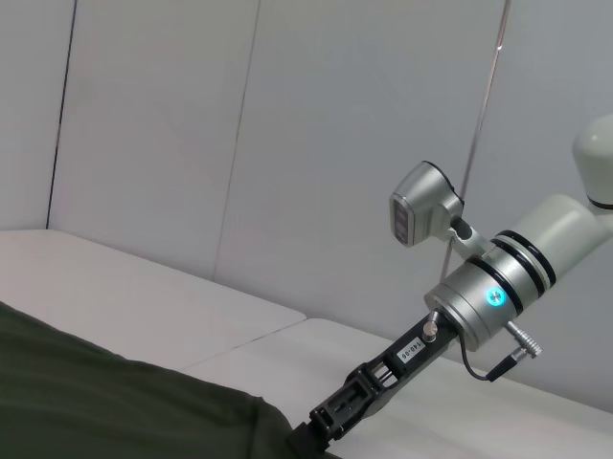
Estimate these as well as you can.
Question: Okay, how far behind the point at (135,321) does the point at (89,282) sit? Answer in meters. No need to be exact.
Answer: 0.13

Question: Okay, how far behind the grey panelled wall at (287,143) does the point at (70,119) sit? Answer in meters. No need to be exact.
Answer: 0.19

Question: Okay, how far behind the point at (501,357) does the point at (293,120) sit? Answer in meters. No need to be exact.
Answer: 0.13

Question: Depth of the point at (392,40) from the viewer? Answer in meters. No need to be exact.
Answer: 0.86

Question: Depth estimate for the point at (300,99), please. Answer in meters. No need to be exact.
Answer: 0.93

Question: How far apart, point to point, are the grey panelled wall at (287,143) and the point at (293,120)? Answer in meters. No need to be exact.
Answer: 0.04

